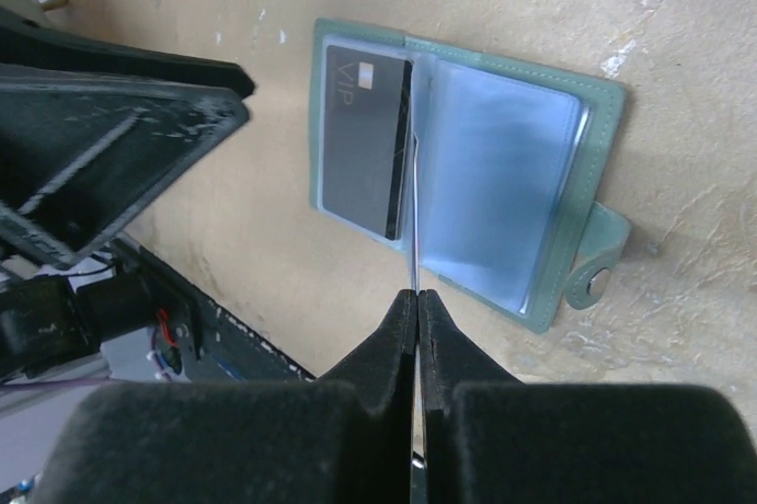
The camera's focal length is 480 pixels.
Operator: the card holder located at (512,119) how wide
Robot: 98 millimetres.
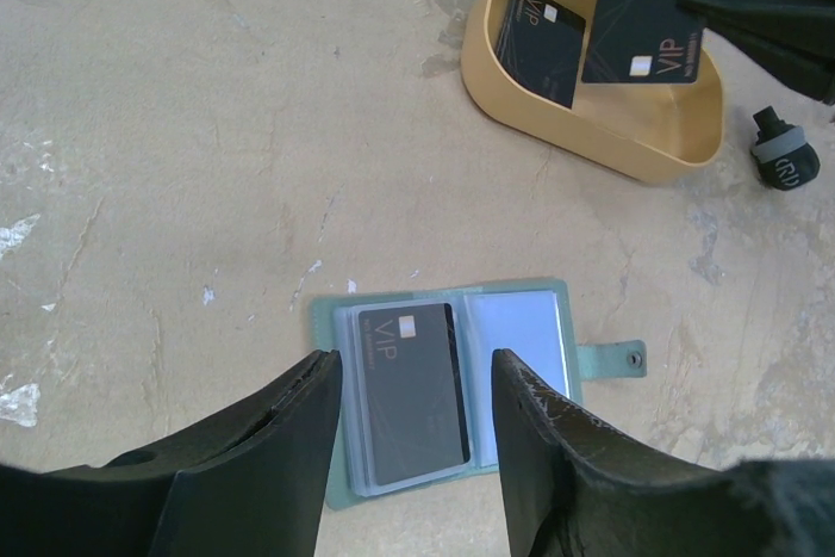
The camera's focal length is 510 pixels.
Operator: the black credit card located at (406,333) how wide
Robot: 52 millimetres.
